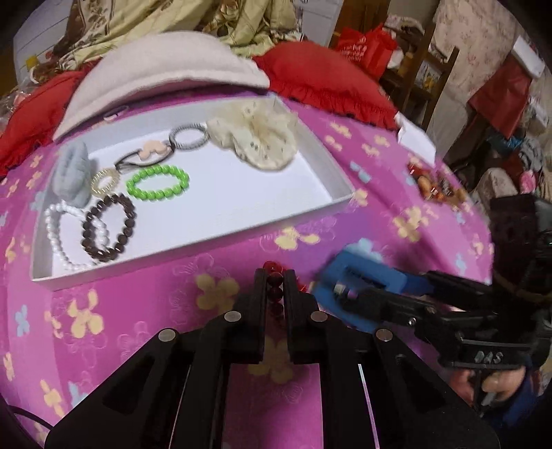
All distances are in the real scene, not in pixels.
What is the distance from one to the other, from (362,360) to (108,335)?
0.18 metres

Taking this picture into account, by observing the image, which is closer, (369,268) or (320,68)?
(369,268)

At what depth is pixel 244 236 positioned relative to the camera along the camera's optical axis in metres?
0.18

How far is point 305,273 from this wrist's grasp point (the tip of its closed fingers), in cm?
6.3

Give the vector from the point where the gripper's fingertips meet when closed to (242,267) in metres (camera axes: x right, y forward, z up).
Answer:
(-0.026, 0.048, -0.001)

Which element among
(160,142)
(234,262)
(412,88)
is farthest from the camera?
(412,88)

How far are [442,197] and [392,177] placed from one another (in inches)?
4.42

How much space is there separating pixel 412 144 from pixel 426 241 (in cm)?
26.8

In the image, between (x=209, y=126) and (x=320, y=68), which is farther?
(x=320, y=68)

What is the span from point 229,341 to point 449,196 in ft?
1.44

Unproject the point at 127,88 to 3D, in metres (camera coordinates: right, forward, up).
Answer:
(-0.243, 0.238, 0.230)

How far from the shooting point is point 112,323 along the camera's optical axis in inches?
4.96

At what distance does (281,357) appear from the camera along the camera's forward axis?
0.14m

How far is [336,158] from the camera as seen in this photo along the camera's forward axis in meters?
0.28

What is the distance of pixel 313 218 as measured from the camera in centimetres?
20.9

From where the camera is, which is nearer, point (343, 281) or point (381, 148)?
point (343, 281)

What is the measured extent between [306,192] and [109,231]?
217mm

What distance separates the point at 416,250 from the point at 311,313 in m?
0.22

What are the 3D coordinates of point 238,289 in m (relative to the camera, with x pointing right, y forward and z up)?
(-0.028, 0.167, -0.052)

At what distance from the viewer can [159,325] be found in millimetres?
137

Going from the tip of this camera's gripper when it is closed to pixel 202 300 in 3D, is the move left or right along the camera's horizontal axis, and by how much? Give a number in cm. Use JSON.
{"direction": "left", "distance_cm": 5.6}

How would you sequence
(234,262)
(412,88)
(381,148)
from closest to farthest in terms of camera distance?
(234,262) < (381,148) < (412,88)

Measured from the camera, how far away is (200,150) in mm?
241

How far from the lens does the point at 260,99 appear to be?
0.28 metres

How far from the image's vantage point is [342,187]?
8.62 inches

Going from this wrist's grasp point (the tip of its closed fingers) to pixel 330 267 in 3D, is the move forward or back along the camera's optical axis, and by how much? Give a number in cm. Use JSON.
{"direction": "forward", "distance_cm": 3.8}

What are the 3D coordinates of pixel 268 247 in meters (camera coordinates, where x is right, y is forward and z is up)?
(-0.004, 0.193, -0.019)
